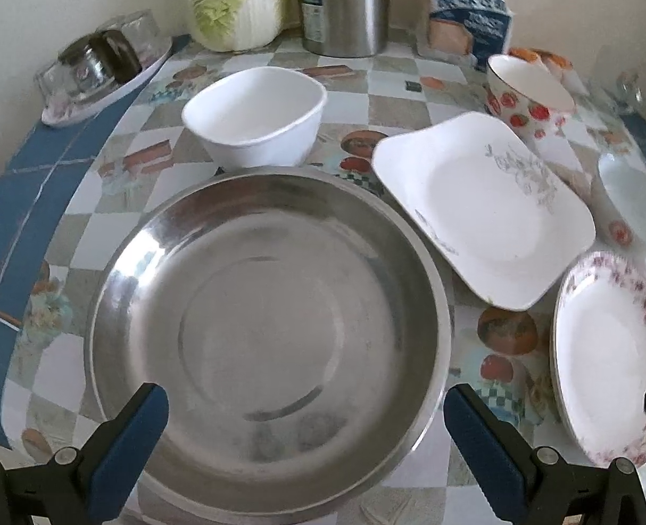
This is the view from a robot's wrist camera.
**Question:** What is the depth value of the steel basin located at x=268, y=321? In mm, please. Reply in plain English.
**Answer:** The z-distance from the camera to the steel basin located at x=268, y=321 is 212 mm.

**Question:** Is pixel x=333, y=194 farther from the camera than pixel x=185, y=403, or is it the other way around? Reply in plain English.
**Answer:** Ranking pixel x=333, y=194 and pixel x=185, y=403 by depth, the farther comes out as pixel x=333, y=194.

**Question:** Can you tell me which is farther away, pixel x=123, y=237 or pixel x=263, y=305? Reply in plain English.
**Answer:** Of the two, pixel x=123, y=237 and pixel x=263, y=305, the farther is pixel x=123, y=237.

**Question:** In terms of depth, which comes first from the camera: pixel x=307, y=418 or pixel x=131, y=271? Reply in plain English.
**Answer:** For pixel x=307, y=418 versus pixel x=131, y=271, closer to the camera is pixel x=307, y=418.

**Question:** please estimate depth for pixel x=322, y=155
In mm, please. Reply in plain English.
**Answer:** In this image, the depth of pixel x=322, y=155 is roughly 287 mm.

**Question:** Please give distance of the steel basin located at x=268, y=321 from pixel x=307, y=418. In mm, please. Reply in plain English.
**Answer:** Between the steel basin located at x=268, y=321 and pixel x=307, y=418, the distance is 69 mm.

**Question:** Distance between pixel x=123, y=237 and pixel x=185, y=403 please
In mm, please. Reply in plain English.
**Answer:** The estimated distance from pixel x=185, y=403 to pixel x=123, y=237 is 160 mm.

